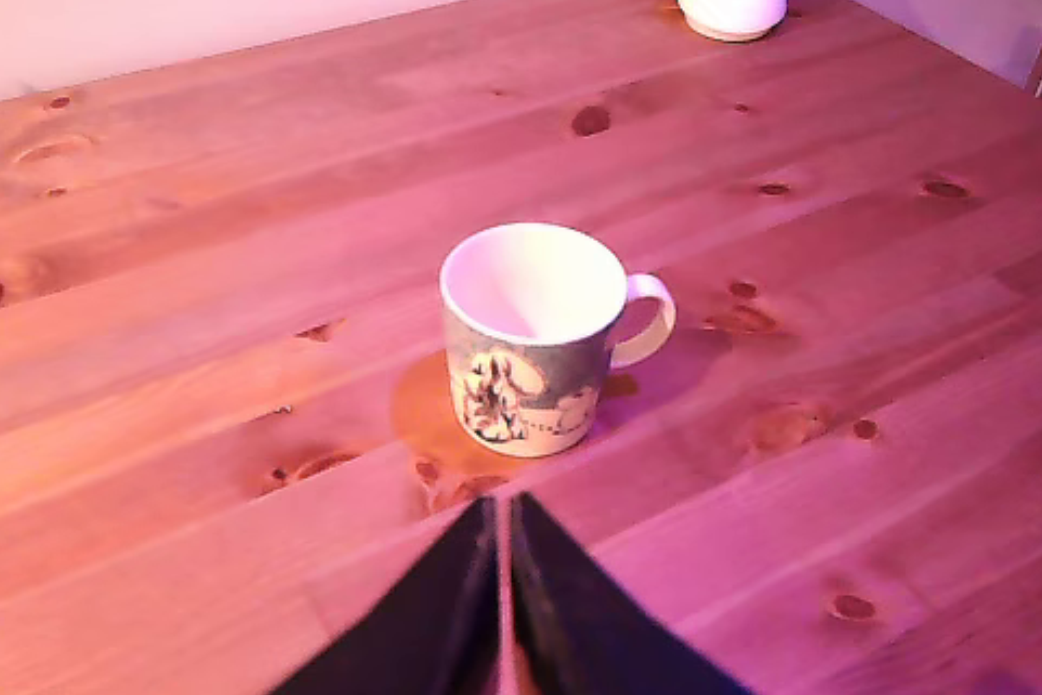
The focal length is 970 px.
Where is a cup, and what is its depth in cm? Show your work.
Pixel: (533, 291)
Opposite edges: (457, 414), (601, 245)
Span in the image = sqrt((601 - 457)**2 + (414 - 245)**2) = 222 px
Physical span ~ 10.3 cm
Distance = focal length * physical span / span in the image = 970 * 10.3 / 222 = 45.0 cm
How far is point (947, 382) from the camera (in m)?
0.52
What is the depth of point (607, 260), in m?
0.45
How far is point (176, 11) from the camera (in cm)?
75.2
